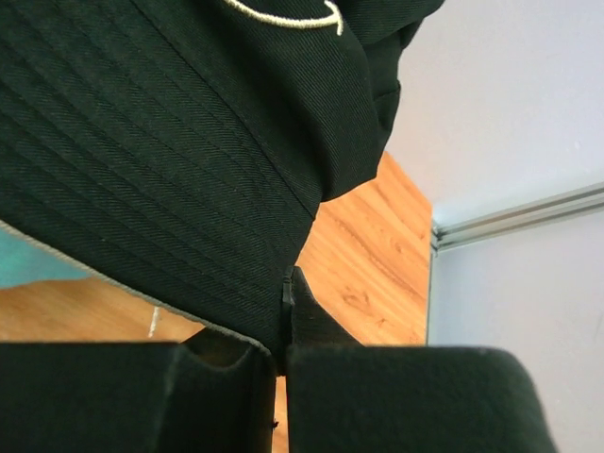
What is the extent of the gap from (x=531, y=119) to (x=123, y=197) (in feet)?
1.98

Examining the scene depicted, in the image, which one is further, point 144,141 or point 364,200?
point 364,200

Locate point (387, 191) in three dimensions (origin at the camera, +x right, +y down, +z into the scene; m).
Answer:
(0.128, -0.053, 0.612)

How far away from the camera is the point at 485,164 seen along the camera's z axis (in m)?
0.63

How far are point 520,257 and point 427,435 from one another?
0.71 meters

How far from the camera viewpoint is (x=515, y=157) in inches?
23.77

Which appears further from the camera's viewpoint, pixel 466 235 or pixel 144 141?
pixel 466 235

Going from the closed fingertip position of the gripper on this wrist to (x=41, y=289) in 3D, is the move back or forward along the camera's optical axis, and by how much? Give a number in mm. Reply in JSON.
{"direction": "forward", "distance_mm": 97}

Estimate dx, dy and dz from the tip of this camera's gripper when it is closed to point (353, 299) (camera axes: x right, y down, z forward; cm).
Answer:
(6.7, 6.7, 33.0)

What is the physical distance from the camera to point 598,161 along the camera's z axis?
57.7cm

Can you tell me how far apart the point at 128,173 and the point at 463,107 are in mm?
568

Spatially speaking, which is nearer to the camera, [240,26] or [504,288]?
[240,26]

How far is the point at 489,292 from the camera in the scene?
0.65m

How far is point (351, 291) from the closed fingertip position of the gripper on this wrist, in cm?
34.0

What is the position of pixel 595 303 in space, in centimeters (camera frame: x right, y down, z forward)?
(39.2, 10.3, 54.0)

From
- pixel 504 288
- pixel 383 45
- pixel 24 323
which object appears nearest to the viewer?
pixel 383 45

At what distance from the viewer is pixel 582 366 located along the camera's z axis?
50.9cm

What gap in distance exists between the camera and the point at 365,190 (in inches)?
22.27

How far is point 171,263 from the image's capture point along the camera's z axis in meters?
0.08

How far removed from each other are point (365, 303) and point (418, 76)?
307 millimetres

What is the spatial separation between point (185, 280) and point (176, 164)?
25 mm

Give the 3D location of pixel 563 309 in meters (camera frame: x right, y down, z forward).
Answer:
(0.365, 0.115, 0.563)

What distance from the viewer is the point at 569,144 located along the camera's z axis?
1.859 feet

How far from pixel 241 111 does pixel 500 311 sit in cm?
63.5

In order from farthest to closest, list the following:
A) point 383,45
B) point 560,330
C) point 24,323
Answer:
point 560,330
point 24,323
point 383,45

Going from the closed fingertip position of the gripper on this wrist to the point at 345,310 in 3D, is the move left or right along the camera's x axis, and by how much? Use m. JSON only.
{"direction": "right", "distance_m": 0.056}

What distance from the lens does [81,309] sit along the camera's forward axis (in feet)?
0.85
